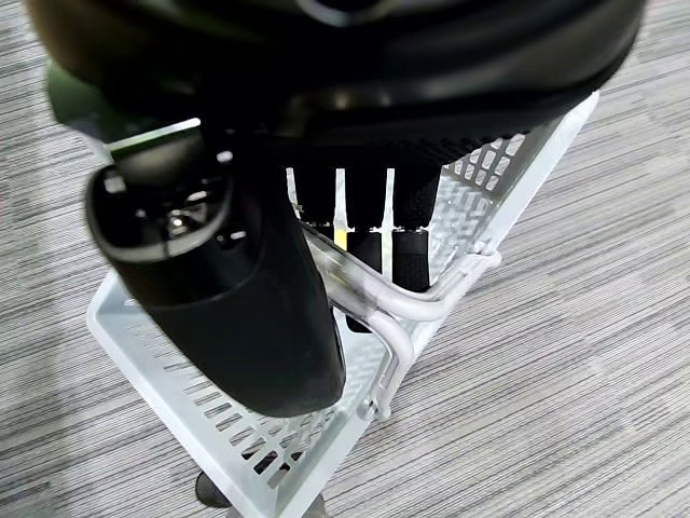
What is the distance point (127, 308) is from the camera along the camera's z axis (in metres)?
0.305

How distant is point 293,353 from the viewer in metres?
0.074

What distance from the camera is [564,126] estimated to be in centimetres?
22.9

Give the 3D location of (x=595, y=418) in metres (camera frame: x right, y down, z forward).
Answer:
(0.463, 0.274, 0.594)

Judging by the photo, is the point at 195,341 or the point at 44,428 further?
the point at 44,428

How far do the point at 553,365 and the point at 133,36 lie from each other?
2.466ft

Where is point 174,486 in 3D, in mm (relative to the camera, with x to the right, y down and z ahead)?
(-282, 360, 538)

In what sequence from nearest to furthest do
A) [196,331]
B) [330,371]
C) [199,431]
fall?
[196,331]
[330,371]
[199,431]

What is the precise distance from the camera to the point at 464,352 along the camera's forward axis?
2.036ft

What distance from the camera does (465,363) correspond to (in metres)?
0.615

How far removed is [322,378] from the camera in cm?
8.5

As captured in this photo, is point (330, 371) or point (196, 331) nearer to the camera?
point (196, 331)

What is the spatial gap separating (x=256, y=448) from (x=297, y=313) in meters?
0.256

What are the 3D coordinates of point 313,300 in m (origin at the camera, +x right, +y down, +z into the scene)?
(-0.007, 0.007, 0.073)

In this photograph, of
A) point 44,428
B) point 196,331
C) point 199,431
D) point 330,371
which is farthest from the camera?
point 44,428

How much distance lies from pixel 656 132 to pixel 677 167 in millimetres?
105

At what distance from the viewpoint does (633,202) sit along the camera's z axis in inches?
28.96

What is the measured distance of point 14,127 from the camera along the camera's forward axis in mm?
728

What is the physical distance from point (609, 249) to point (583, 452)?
0.414m

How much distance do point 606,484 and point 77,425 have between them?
928mm

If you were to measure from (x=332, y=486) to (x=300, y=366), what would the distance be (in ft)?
1.907

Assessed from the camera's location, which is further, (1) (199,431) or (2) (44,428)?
(2) (44,428)

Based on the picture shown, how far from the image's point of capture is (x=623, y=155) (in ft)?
2.532
